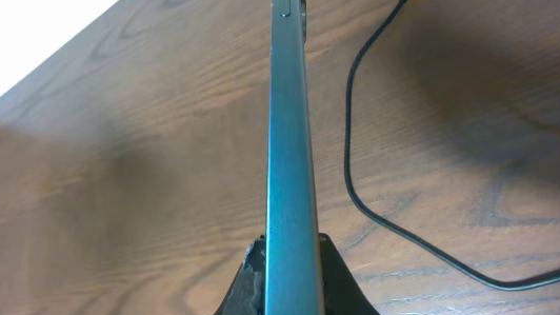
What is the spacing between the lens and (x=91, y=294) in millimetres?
481

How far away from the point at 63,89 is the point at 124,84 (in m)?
0.202

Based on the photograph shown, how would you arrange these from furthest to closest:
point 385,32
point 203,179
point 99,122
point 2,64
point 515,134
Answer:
point 2,64
point 99,122
point 203,179
point 385,32
point 515,134

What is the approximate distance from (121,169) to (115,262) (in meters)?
0.134

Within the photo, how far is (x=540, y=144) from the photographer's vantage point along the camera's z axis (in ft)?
0.843

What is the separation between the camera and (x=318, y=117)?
0.363 meters

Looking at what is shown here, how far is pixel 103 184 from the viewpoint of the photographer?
1.730 feet

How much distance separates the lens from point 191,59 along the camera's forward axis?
49.5cm

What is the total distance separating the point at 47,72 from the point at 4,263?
39.2 cm

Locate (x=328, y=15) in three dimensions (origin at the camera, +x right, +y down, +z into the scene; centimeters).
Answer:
(5.7, -16.5, 38.9)

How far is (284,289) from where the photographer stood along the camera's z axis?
0.216 ft

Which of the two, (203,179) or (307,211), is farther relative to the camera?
(203,179)

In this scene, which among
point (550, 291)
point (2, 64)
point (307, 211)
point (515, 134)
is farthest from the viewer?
point (2, 64)

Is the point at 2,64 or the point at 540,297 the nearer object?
the point at 540,297

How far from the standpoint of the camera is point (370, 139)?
0.328 metres

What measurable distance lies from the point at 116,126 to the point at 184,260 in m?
0.266

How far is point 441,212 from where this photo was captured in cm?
28.1

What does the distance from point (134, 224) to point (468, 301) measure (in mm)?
402

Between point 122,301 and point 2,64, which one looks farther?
point 2,64

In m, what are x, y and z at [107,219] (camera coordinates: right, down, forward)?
(-0.250, 0.090, 0.500)

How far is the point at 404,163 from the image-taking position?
306 millimetres

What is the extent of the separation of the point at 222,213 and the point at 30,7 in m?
0.586

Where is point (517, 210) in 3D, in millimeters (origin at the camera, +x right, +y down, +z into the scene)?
(179, 40, 255)
